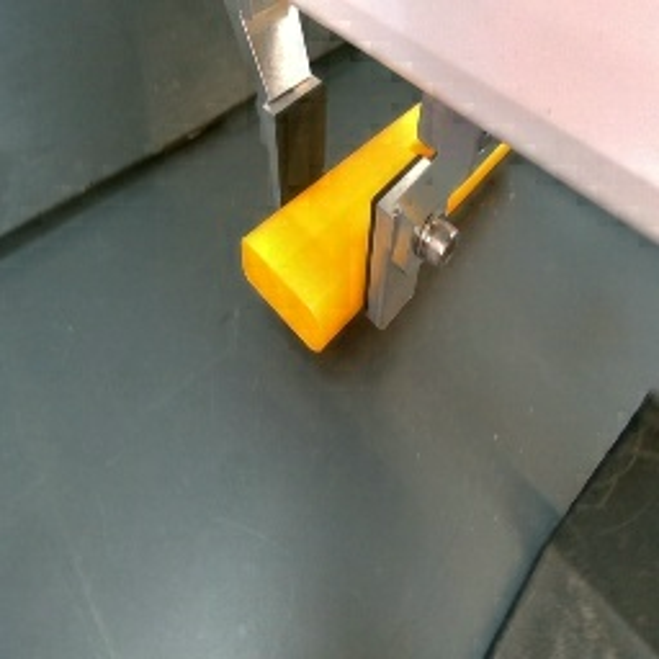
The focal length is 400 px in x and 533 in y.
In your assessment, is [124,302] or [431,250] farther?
[124,302]

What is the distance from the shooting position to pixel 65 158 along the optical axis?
0.181 m

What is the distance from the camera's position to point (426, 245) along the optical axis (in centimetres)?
10.9

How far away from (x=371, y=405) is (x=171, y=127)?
14.9 centimetres

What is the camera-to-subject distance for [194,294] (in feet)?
0.540

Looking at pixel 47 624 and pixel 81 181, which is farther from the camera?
pixel 81 181

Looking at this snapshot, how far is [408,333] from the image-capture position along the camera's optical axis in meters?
0.155

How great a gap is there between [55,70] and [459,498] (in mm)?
212

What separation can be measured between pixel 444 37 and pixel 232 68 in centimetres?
18.2

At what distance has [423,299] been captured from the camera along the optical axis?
0.163 metres

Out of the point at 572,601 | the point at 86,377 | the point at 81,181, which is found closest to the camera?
the point at 572,601

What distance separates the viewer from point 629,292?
0.165 m

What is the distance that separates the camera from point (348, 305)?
0.129 metres

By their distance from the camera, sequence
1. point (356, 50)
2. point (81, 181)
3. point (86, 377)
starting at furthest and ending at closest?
point (356, 50), point (81, 181), point (86, 377)

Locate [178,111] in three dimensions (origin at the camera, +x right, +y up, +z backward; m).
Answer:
(-0.073, 0.084, -0.205)

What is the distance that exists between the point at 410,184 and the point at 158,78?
15.5cm

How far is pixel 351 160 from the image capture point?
0.511 ft

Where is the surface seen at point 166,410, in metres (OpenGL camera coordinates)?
(-0.054, -0.021, -0.139)

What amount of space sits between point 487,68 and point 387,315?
0.075 m

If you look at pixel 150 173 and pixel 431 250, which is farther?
pixel 150 173

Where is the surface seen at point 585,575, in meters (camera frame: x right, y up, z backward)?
(0.071, -0.049, -0.107)

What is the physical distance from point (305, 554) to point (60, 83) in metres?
0.184

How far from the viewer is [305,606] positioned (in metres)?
0.110
